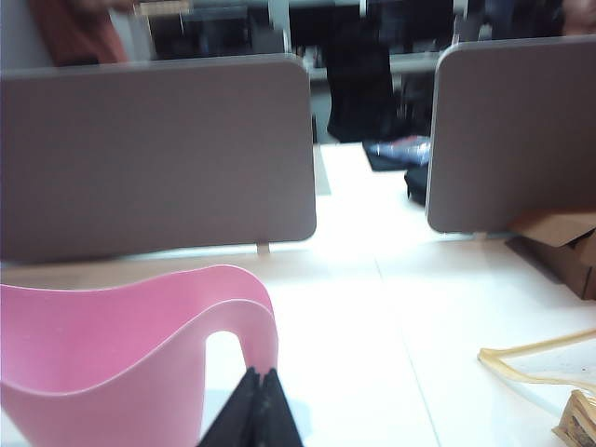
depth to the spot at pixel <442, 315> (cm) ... 60.6
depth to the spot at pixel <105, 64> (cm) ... 176.7
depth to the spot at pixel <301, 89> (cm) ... 64.9
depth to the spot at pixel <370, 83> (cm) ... 288.9
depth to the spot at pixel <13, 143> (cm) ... 67.2
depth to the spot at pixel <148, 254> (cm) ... 80.8
